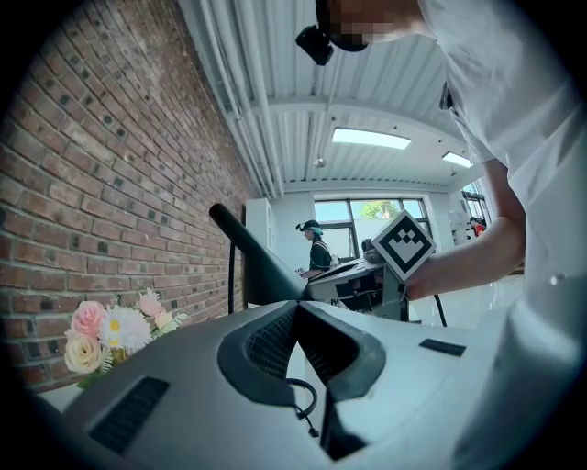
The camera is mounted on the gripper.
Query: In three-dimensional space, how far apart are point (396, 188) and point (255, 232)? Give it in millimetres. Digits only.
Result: 3738
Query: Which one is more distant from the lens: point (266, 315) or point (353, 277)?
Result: point (353, 277)
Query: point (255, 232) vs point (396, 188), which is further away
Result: point (396, 188)
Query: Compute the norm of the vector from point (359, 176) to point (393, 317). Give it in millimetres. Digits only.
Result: 3537
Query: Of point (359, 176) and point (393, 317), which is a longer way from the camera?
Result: point (359, 176)
